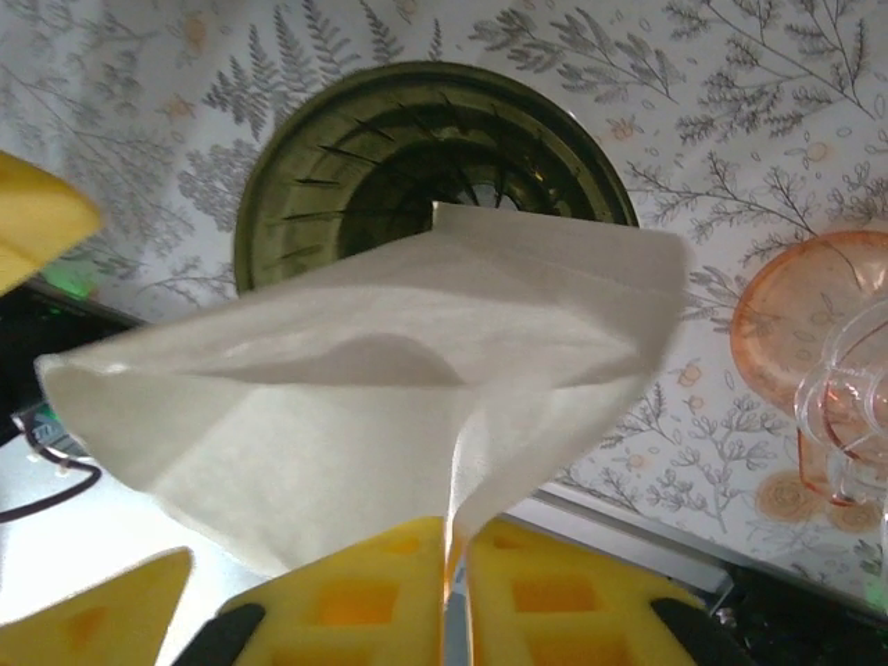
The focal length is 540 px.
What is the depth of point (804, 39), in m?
0.253
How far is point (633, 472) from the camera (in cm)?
35.4
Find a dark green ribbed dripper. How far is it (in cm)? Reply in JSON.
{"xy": [432, 154], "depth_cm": 15.0}
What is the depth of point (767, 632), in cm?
37.4
